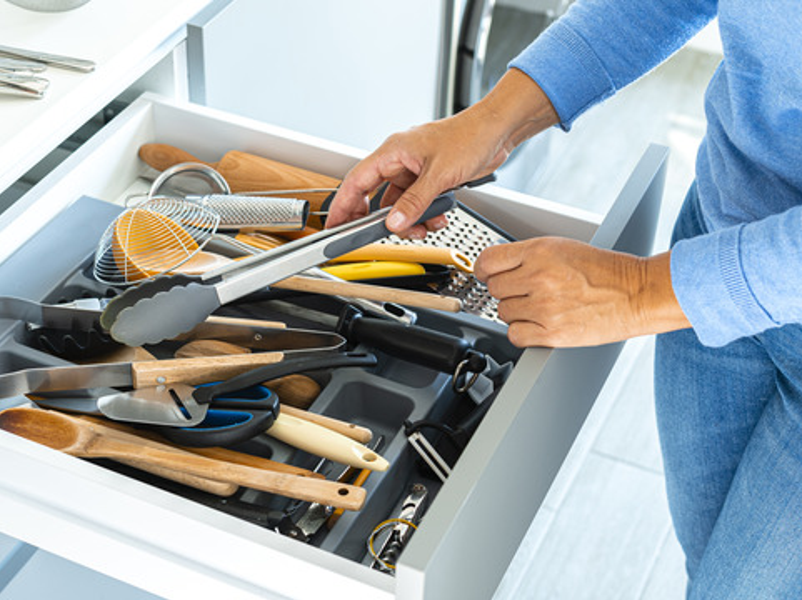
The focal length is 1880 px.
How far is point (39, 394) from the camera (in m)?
1.370
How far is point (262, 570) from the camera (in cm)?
124.6
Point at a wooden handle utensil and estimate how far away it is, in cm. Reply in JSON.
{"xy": [167, 459], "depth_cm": 130.8}
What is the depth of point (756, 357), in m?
1.443
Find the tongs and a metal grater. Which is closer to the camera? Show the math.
Tongs: pixel (234, 280), depth ≈ 134.9 cm
Metal grater: pixel (471, 245), depth ≈ 153.4 cm
Comparison: 134.9 < 153.4
Answer: tongs
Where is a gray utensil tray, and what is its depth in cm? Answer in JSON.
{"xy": [337, 397], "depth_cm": 142.5}
